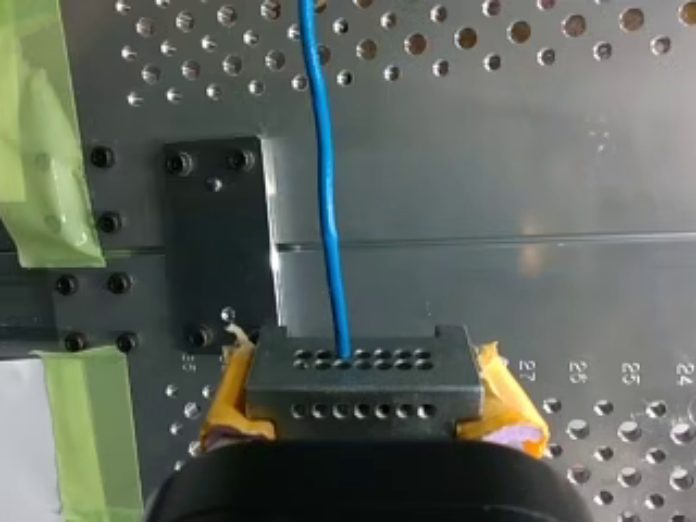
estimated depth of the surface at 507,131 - 0.261m
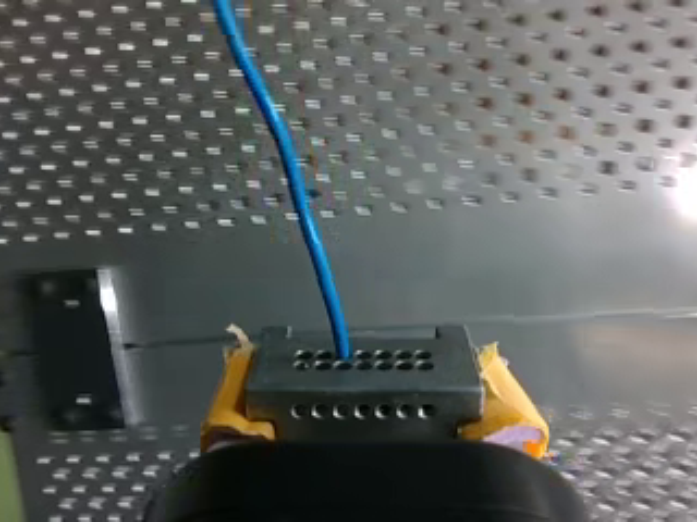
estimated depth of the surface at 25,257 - 0.395m
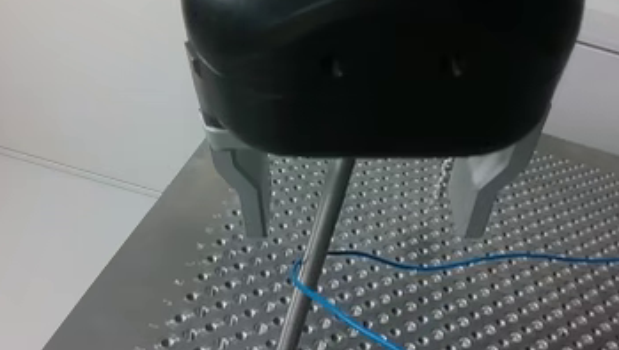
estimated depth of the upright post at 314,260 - 0.279m
